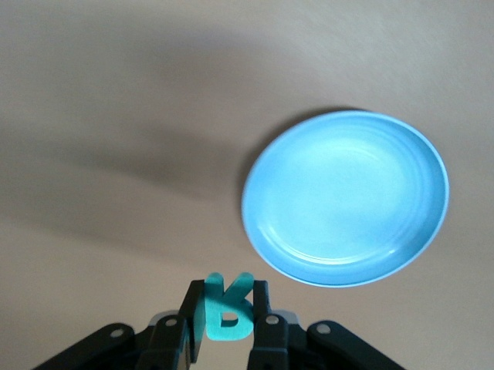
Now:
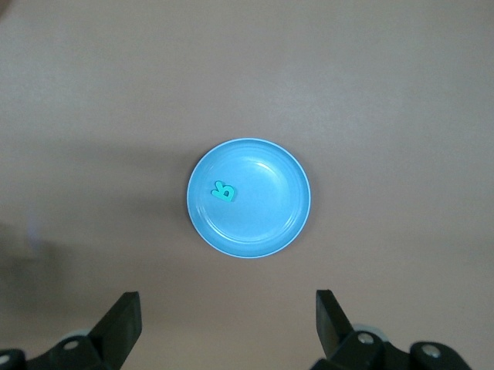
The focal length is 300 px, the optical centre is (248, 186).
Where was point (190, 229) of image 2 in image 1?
[236, 228]
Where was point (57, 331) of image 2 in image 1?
[39, 314]
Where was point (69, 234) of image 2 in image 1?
[52, 206]
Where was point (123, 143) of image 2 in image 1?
[145, 79]
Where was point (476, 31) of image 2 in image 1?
out of view
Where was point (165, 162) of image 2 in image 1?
[215, 123]
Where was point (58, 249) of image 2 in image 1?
[36, 222]
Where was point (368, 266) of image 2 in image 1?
[471, 311]
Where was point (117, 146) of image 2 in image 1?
[135, 83]
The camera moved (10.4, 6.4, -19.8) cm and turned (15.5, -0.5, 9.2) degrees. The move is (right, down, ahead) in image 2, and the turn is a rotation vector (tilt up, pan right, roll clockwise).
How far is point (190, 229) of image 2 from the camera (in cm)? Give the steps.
In image 1: (236, 228)
Lens distortion: small
With the camera's turn undone = (236, 228) rotated by (-15.5, 0.5, -9.2) degrees = (252, 317)
Shift in y = 317 - 229 = 88 px
Pixels from centre = 317 - 186 = 131 px
Depth = (focal length * move down - pixels from centre * move ahead) / shift = (300 * 6.4 - 131 * (-19.8)) / 88 = (1920 - (-2593.8)) / 88 = 4513.8 / 88 = 51.3 cm
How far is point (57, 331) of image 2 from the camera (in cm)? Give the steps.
In image 1: (39, 314)
Lens distortion: small
With the camera's turn undone = (39, 314) rotated by (-15.5, 0.5, -9.2) degrees = (37, 465)
Shift in y = 465 - 331 = 134 px
Pixels from centre = 465 - 186 = 279 px
Depth = (focal length * move down - pixels from centre * move ahead) / shift = (300 * 6.4 - 279 * (-19.8)) / 134 = (1920 - (-5524.2)) / 134 = 7444.2 / 134 = 55.6 cm
